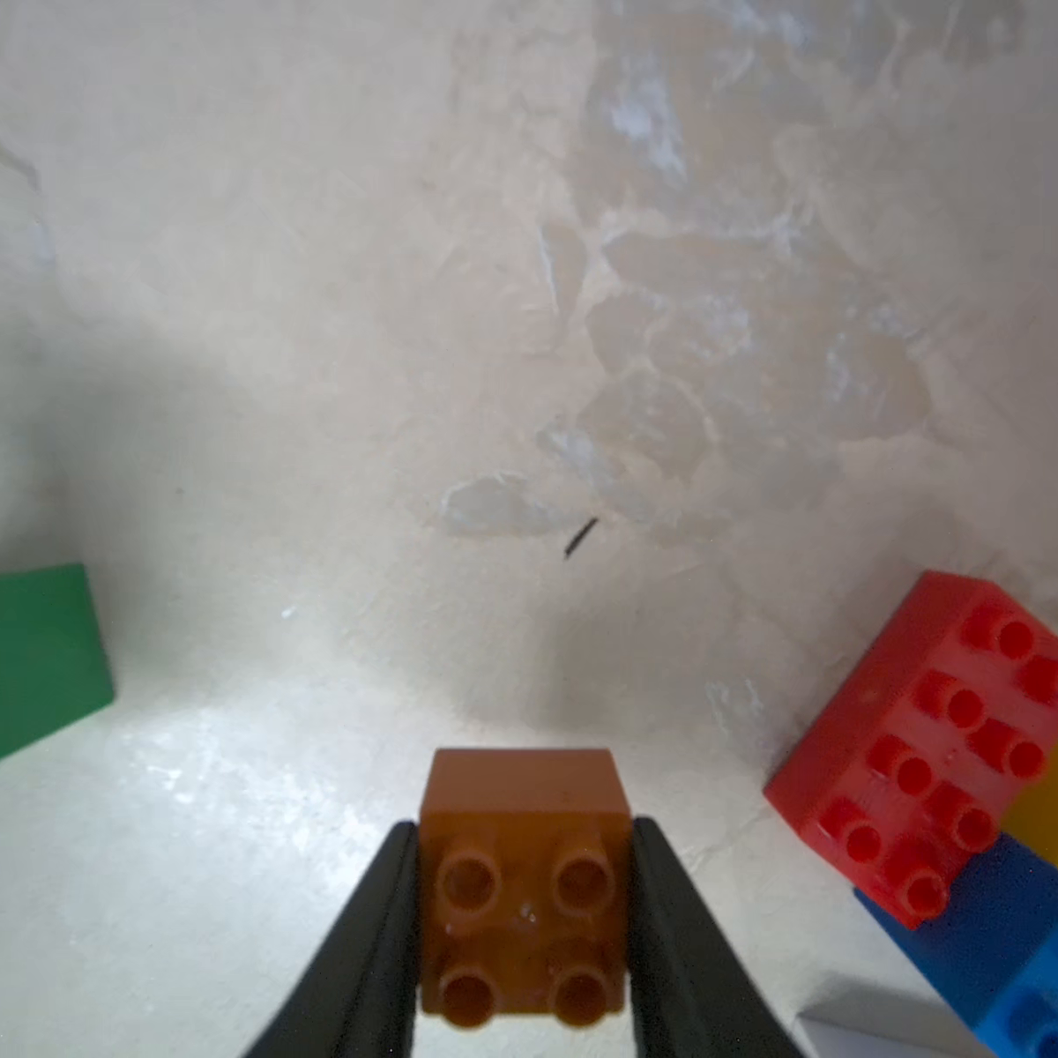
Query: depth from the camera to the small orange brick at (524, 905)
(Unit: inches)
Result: ~3.3 inches
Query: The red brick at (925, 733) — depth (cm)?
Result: ~12.5 centimetres
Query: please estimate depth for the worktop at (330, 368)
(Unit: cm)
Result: ~13.8 centimetres
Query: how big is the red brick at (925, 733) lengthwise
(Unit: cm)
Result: ~6.2 centimetres
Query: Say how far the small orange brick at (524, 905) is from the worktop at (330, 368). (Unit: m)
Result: ~0.109 metres
